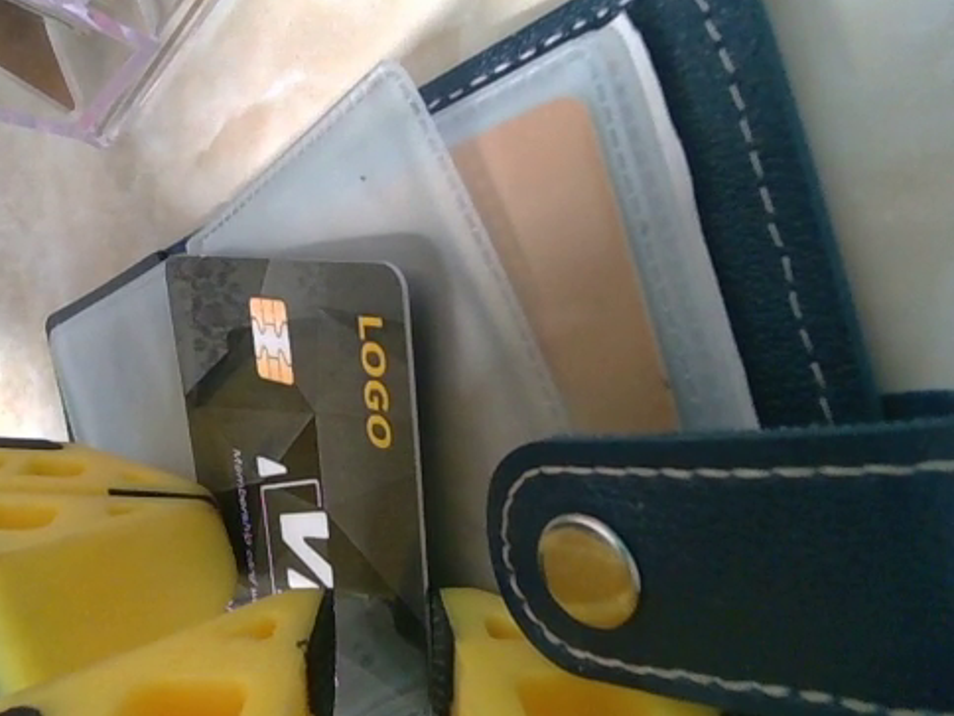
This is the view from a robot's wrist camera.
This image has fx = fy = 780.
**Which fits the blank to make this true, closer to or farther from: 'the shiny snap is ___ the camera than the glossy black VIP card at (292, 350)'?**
closer to

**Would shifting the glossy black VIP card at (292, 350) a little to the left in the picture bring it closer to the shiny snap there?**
no

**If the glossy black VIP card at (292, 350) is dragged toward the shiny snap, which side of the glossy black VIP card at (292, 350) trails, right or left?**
left

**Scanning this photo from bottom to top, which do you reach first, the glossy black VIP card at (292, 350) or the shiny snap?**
the shiny snap

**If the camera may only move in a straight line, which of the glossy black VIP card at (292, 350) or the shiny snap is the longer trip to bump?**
the glossy black VIP card

